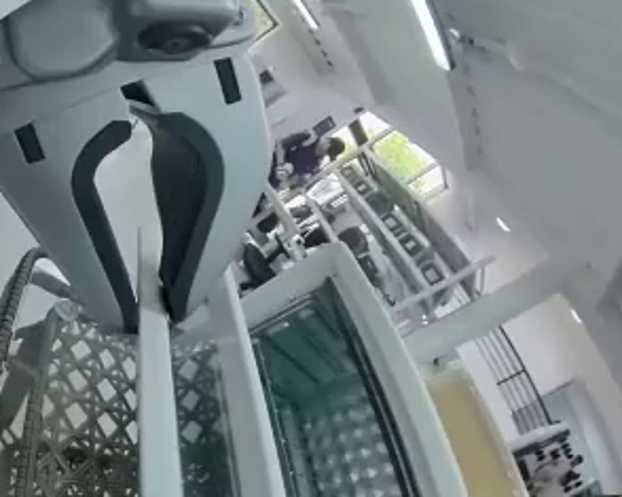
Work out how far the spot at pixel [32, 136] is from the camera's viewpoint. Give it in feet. 0.3 feet
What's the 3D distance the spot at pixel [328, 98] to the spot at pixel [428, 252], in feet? 16.1 feet
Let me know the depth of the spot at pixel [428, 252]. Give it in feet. 10.0 feet
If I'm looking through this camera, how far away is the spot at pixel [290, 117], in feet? 21.9 feet
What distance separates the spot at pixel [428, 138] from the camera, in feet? 14.6 feet
